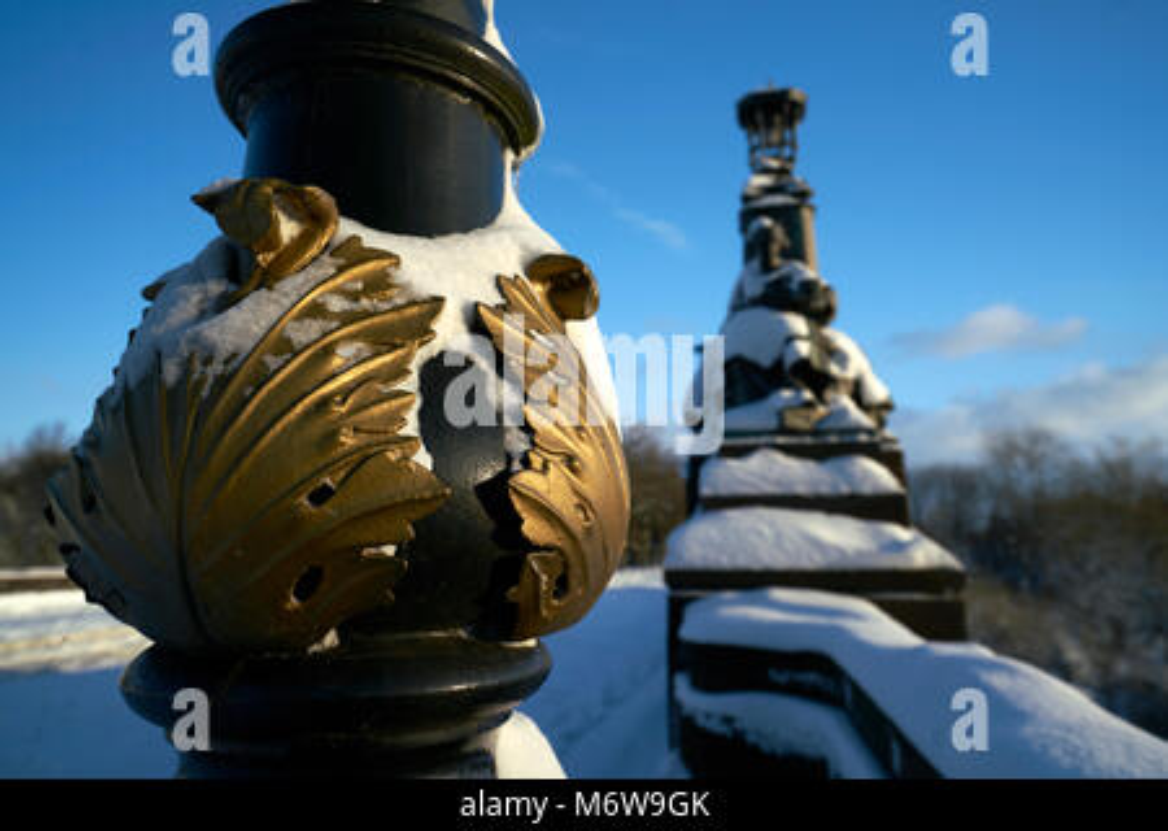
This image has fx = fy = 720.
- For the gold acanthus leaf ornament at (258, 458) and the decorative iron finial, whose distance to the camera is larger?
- The decorative iron finial
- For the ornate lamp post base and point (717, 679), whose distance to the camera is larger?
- Point (717, 679)
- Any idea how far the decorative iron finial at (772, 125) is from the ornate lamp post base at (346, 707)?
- 456.4cm
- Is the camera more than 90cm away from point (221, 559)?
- Nope
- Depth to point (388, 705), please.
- 49.9cm
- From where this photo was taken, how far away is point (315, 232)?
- 53.1cm
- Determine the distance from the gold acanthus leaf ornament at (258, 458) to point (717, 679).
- 151.8cm
